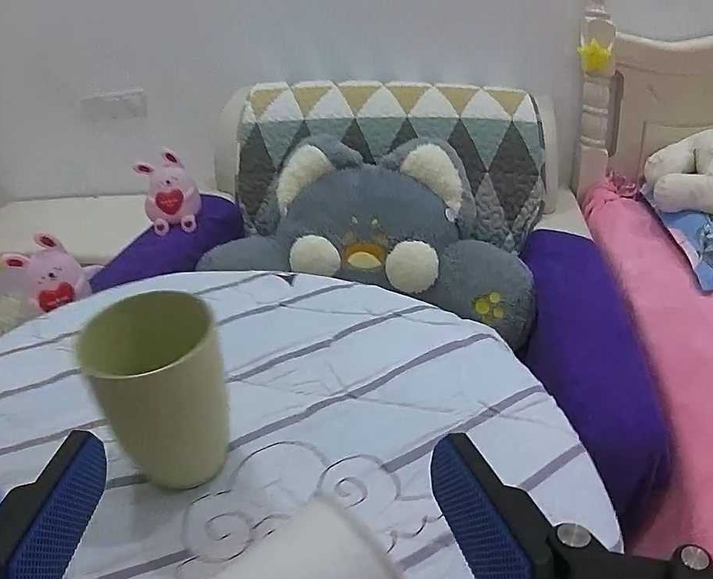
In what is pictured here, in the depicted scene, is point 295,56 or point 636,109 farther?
point 295,56

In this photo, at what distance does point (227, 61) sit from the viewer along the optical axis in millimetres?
1109

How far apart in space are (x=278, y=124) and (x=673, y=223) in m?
0.856

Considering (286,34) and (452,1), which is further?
(286,34)

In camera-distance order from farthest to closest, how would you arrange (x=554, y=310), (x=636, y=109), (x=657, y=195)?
(x=636, y=109), (x=657, y=195), (x=554, y=310)

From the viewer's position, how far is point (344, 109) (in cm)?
98.9

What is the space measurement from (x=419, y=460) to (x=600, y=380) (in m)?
0.364

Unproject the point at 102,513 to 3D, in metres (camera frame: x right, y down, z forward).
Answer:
(-0.146, 0.134, 0.235)

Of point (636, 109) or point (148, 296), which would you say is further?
point (636, 109)

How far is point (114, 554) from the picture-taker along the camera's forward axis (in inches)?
8.41

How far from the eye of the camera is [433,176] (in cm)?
87.3

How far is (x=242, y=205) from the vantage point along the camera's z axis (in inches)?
41.00

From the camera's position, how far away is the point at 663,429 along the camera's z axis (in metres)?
0.476

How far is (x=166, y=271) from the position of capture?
798 millimetres

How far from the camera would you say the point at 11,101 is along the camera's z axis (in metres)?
1.272

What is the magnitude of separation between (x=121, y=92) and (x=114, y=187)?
32.9 cm

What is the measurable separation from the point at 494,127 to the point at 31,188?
1560mm

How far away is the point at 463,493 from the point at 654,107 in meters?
1.164

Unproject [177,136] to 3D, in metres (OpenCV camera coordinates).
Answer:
(-0.490, -0.441, 1.253)

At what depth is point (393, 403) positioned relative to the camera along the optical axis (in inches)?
12.61

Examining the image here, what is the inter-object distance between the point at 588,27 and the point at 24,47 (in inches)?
62.96

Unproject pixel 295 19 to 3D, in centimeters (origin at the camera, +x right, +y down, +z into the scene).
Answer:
(-11.9, -64.6, 102.3)

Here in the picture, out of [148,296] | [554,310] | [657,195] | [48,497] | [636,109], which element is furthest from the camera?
[636,109]
